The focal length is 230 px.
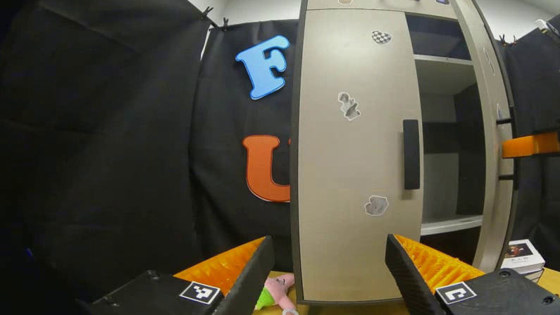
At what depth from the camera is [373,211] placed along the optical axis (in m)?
0.409

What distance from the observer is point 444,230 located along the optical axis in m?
0.396

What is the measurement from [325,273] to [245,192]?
59.8 cm

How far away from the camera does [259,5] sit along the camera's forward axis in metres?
1.436

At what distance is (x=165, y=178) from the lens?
0.796m

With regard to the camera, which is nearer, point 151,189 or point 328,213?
point 328,213

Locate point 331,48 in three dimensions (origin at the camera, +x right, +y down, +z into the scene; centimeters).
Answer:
(10.1, -27.0, 42.8)

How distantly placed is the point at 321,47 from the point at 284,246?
2.943ft

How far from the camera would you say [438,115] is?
61.0cm

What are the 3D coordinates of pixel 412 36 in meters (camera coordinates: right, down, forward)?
(0.363, -0.403, 0.479)

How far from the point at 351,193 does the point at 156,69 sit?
81.0 centimetres

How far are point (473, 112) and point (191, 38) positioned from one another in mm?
1148

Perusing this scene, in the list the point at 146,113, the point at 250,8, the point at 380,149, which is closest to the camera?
the point at 380,149

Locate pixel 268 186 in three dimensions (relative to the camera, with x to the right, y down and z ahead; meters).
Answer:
(-0.054, 0.138, 0.952)

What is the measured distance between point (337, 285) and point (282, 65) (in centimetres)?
94.7

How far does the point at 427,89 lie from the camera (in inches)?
22.42

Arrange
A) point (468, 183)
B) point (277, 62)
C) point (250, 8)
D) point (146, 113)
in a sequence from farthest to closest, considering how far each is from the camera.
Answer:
point (250, 8) > point (277, 62) > point (146, 113) > point (468, 183)

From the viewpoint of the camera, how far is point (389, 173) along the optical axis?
1.304 ft

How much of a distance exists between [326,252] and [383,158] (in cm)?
25.7

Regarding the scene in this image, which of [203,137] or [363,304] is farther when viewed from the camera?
[203,137]

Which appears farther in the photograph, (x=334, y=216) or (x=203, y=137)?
(x=203, y=137)

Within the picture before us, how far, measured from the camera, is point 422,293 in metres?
0.066

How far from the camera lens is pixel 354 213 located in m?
0.420
